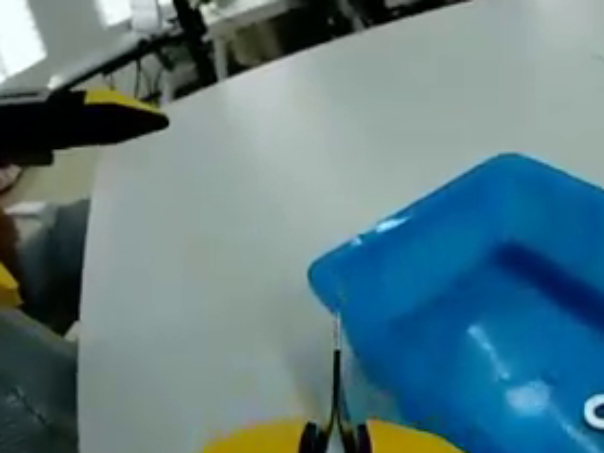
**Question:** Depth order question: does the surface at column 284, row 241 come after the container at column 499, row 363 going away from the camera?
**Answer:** Yes

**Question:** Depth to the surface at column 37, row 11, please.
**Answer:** About 319.1 centimetres.

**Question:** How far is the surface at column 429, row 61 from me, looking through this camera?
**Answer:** Maybe 52.9 centimetres.

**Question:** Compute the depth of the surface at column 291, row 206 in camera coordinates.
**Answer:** Roughly 33.3 centimetres.

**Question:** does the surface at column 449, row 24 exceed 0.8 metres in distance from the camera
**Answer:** No

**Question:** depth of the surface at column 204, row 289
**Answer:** Its depth is about 28.1 centimetres.

